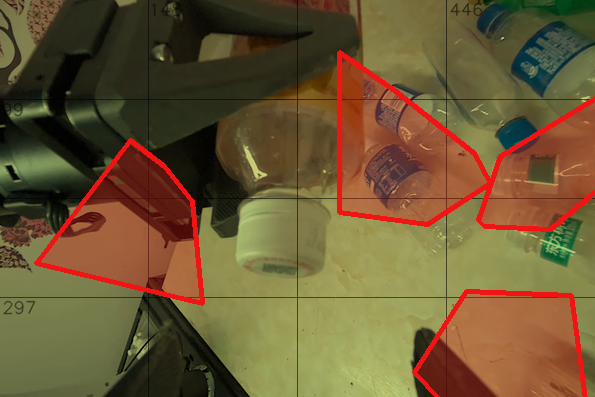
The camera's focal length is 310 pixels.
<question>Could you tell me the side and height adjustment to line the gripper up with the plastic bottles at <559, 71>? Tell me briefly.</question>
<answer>Roughly 23.9 cm to the right and 3.8 cm up.</answer>
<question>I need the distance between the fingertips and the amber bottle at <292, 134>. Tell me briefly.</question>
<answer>Roughly 6.3 cm.</answer>
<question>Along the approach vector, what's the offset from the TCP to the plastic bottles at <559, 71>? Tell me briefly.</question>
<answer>Close to 21.8 cm.</answer>
